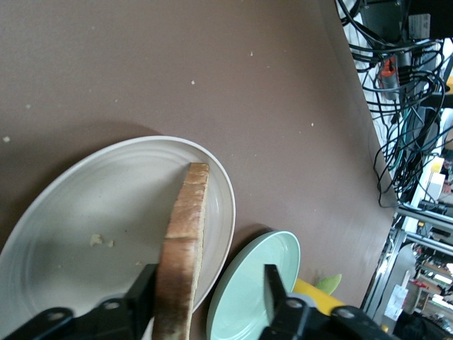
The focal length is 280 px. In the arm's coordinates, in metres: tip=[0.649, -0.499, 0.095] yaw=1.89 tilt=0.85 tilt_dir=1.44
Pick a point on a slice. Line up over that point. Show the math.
Slice: pixel (180, 265)
Where the gripper would land: (133, 217)
Gap right in the image ≈ -0.023 m (measured in the arm's xy plane; from this camera angle, the point appears right of the landing spot)
Gap up in the image ≈ 0.027 m (measured in the arm's xy plane; from this camera angle, the point appears below the landing spot)
Image right, in the arm's axes = (cos(yaw), sin(yaw)) = (cos(1.89), sin(1.89)) = (-0.314, 0.949)
Image up, in the arm's axes = (-sin(yaw), cos(yaw)) = (-0.949, -0.314)
Move = gap right × image right + gap up × image up = -0.023 × (-0.314, 0.949) + 0.027 × (-0.949, -0.314) = (-0.018, -0.030) m
Target = tip + move = (0.649, -0.499) + (-0.018, -0.030) = (0.631, -0.529) m
Distance to move = √((-0.018)² + (-0.030)²) = 0.035 m
Already lined up (within 0.02 m)? 0.035 ≥ 0.02, so no
